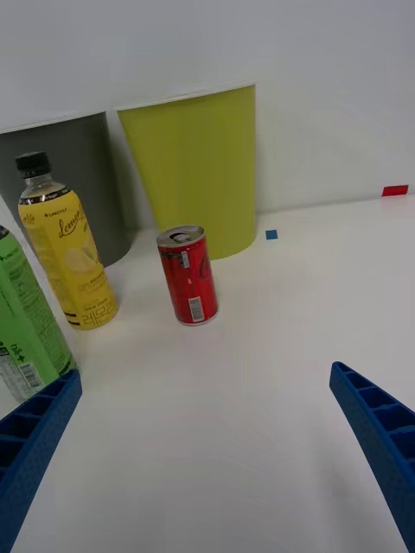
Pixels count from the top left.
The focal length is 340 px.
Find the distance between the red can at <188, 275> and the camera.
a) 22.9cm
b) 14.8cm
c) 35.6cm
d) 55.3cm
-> c
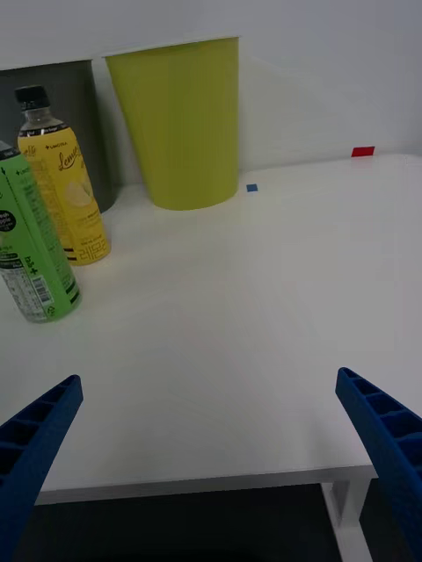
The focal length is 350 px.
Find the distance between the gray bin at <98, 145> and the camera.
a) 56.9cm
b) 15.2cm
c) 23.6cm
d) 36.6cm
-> a
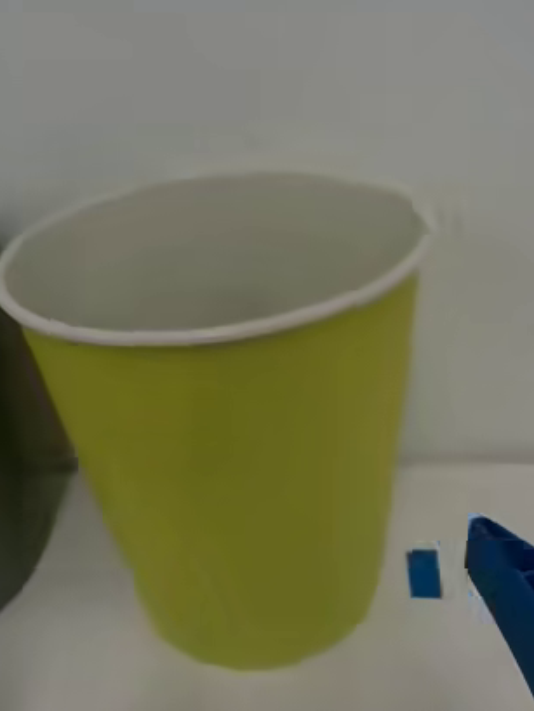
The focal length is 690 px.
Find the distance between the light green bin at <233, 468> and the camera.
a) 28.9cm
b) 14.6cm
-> a
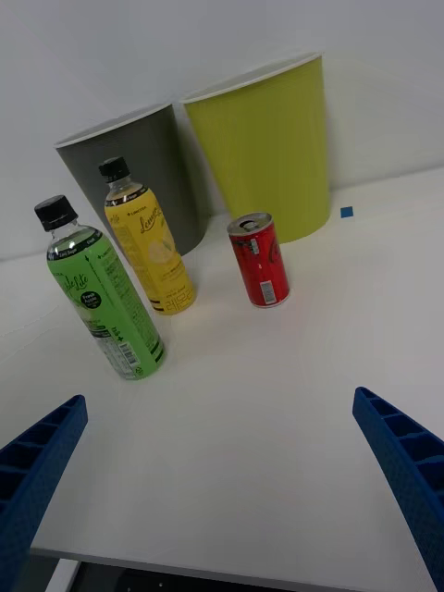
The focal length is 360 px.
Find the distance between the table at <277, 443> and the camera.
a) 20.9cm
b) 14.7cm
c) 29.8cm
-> c
